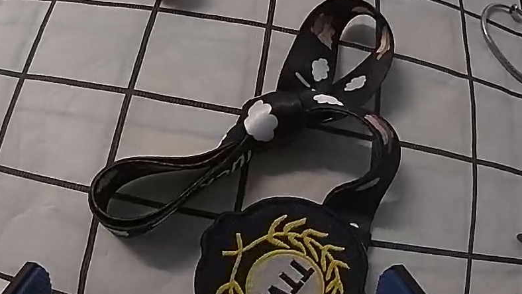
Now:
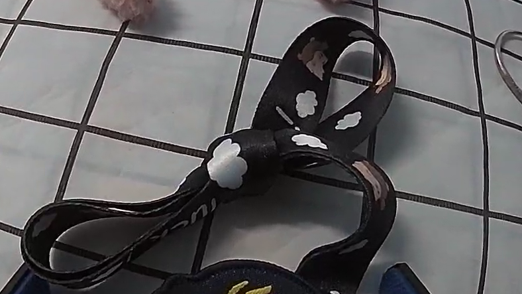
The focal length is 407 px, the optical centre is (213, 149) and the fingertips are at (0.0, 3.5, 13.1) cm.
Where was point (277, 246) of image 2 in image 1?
[305, 186]
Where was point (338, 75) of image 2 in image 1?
[345, 43]
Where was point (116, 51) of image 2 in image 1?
[154, 24]
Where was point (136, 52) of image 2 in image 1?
[171, 25]
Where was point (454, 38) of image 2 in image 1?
[445, 10]
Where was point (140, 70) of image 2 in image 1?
[176, 40]
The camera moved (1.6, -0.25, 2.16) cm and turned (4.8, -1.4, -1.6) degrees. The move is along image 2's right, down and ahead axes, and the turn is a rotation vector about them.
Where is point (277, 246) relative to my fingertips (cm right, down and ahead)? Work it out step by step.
In image 1: (305, 186)
Lens distortion: small
With the camera's turn undone = (305, 186) rotated by (-4.8, 1.4, 1.6) degrees = (315, 224)
Shift in x = 315 − 277 = 38 px
Pixels from centre = 315 − 213 = 102 px
Depth = (focal length × move right − pixels from centre × move ahead) / shift = (407 × 1.6 − 102 × 2.16) / 38 = (651.2 − 220.32) / 38 = 430.88 / 38 = 11.3 cm
Right of the camera = (x − centre x) × depth / focal length = (277 − 213) × 11.3 / 407 = 1.8 cm
Down from the camera = (y − centre y) × depth / focal length = (246 − 149) × 11.3 / 407 = 2.7 cm
From the fingertips = (right, down, depth) − fingertips = (1.8, 2.7, 11.3) − (0.0, 3.5, 13.1) = (1.8, -0.8, -1.8) cm
Between the fingers? maybe
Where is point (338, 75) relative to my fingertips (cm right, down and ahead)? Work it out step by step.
In image 1: (345, 43)
Lens distortion: too large to triangulate
Estimated depth ≈ 13.6 cm
Right of the camera ≈ 4.4 cm
Down from the camera ≈ -2.6 cm
From the fingertips = (right, down, depth) − fingertips = (4.4, -2.6, 13.6) − (0.0, 3.5, 13.1) = (4.4, -6.1, 0.5) cm
Between the fingers? no
